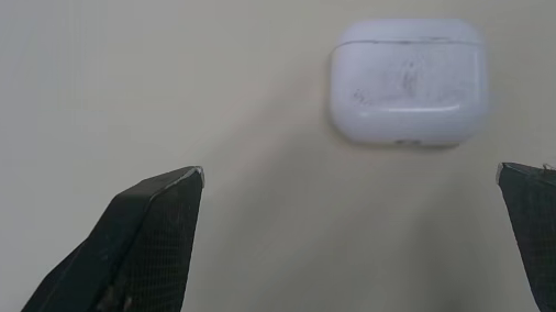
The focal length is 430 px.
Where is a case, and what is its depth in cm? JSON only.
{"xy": [409, 81], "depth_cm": 12.5}
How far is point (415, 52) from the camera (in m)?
0.127
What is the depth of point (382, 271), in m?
0.126
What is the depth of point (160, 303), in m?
0.073
